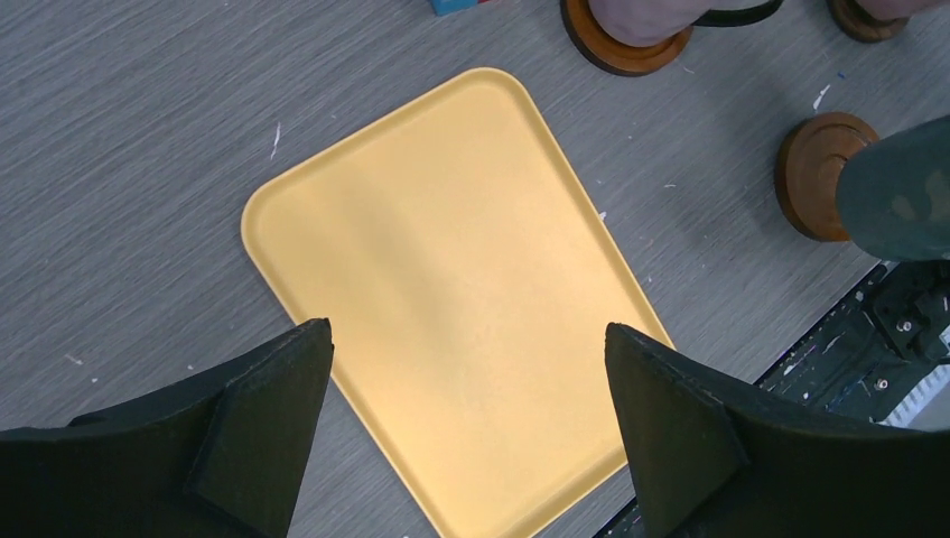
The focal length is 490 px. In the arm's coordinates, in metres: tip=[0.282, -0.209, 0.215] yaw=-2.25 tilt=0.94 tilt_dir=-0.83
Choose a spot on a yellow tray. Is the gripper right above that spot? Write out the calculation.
Yellow tray: pixel (427, 238)
Going straight down, the gripper lands at: (415, 310)
Error right in the picture: about 0.008 m
Error up in the picture: about 0.052 m
Picture right, in the arm's axes = (cos(yaw), sin(yaw)) = (cos(-2.25), sin(-2.25)) = (-0.628, -0.778)
Picture up, in the arm's axes = (-sin(yaw), cos(yaw)) = (0.778, -0.628)
Move = error right * picture right + error up * picture up = 0.008 * (-0.628, -0.778) + 0.052 * (0.778, -0.628) = (0.035, -0.039) m
New position = tip + move = (0.282, -0.209) + (0.035, -0.039) = (0.317, -0.248) m
Distance to move = sqrt(0.035^2 + (-0.039)^2) = 0.052 m
Lined up (within 0.02 m)? 0.052 >= 0.02, so no
